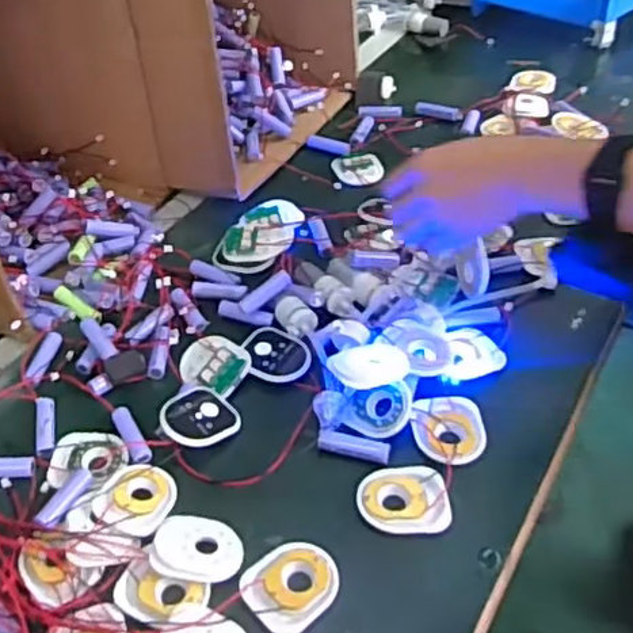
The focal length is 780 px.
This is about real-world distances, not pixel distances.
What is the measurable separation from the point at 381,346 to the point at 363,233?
0.169m

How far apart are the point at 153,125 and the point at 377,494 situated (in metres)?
0.432

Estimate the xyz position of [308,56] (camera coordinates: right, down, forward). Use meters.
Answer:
(-0.013, -0.329, 0.960)

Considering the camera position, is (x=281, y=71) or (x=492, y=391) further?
(x=281, y=71)

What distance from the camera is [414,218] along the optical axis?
2.005 feet

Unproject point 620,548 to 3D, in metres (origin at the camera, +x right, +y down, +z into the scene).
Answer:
(0.444, 0.339, 1.316)

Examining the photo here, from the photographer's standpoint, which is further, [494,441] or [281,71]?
[281,71]

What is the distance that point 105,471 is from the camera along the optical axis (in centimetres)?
56.4

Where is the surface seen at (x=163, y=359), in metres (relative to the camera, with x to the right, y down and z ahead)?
(-0.129, 0.034, 0.641)

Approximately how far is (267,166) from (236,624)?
490 millimetres

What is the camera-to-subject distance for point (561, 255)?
0.549 metres

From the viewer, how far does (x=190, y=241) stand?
756 mm

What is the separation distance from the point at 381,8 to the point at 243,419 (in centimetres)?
73.0

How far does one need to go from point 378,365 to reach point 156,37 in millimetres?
368

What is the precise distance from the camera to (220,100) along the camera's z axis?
2.384 feet

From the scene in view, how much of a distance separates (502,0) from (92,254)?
710mm

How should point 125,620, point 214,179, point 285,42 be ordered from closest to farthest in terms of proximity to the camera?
point 125,620 → point 214,179 → point 285,42

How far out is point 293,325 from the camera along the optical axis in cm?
65.7

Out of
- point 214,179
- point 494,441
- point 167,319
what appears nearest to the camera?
point 494,441

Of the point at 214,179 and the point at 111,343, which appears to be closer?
the point at 111,343

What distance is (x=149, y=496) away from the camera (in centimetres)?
54.9

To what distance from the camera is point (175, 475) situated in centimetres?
56.7

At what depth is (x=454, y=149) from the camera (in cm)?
56.2
